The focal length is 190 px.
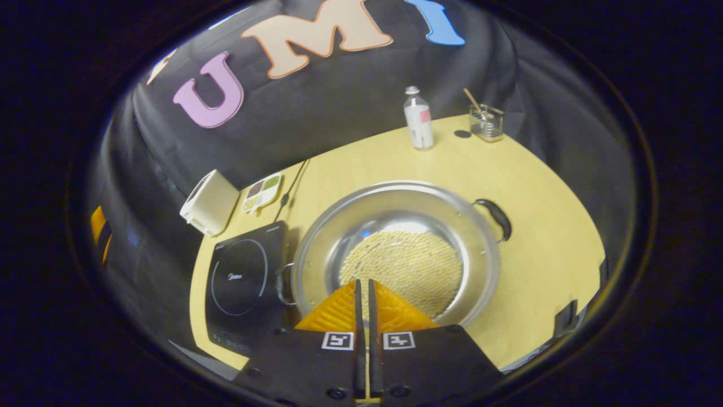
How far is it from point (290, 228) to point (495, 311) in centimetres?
45.0

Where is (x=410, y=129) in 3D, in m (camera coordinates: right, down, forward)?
(0.125, -0.228, 0.417)

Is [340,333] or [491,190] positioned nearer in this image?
[340,333]

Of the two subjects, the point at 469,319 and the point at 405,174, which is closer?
the point at 469,319

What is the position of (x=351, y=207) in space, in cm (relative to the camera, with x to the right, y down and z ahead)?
(-1.7, -0.1, 29.0)

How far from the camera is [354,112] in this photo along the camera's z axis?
0.500m

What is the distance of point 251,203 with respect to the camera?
506 millimetres

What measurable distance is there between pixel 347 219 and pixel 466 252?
0.641 feet

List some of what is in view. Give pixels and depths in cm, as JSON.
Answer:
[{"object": "stick", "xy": [471, 97], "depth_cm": 36.5}, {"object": "small bottle", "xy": [418, 118], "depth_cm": 37.2}, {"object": "black induction cooktop", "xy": [240, 280], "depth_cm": 26.9}, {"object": "white toaster", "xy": [210, 202], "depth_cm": 44.5}, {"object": "steel pot", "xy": [316, 249], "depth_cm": 26.9}]

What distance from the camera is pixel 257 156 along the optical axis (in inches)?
21.17

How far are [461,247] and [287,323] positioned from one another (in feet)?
0.959

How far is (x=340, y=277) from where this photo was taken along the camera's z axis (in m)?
0.279

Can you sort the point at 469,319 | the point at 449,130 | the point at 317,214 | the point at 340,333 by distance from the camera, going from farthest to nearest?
the point at 449,130 → the point at 317,214 → the point at 469,319 → the point at 340,333

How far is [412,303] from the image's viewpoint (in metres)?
0.214

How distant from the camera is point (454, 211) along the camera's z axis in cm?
23.5

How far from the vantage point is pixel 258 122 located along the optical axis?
43.6 cm

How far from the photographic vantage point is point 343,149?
0.590 m
